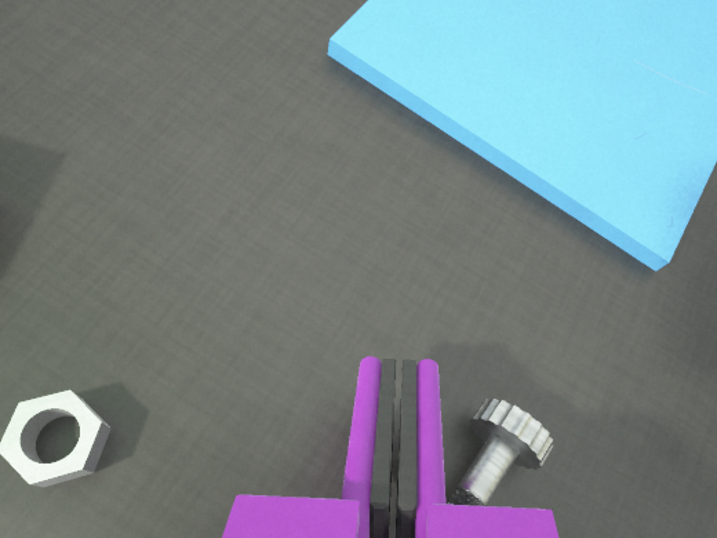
the bolt at (x=501, y=450) depth: 0.10 m
depth to the tile at (x=570, y=79): 0.14 m
the nut at (x=31, y=428) z-depth: 0.10 m
point (x=144, y=76)/point (x=80, y=345) farther from lens: point (x=144, y=76)
sensor-to-point (x=193, y=31) distance: 0.14 m
farther one between point (x=95, y=301) and point (x=483, y=43): point (x=483, y=43)
point (x=291, y=277) camera range: 0.12 m
camera depth of point (x=466, y=337): 0.12 m
